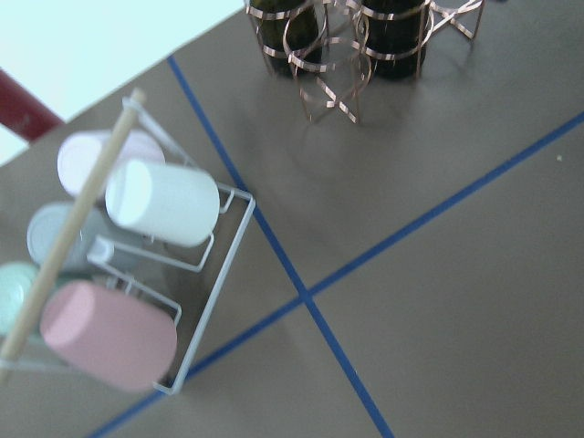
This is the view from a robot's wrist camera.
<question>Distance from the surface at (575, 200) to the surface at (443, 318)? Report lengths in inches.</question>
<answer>7.3 inches</answer>
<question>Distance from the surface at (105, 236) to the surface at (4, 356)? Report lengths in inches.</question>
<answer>4.5 inches</answer>
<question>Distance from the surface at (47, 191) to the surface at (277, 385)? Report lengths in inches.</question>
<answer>16.1 inches</answer>
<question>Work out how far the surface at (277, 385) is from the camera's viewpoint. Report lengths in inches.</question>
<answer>17.3 inches</answer>
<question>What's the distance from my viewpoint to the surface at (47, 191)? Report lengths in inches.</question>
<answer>22.8 inches</answer>
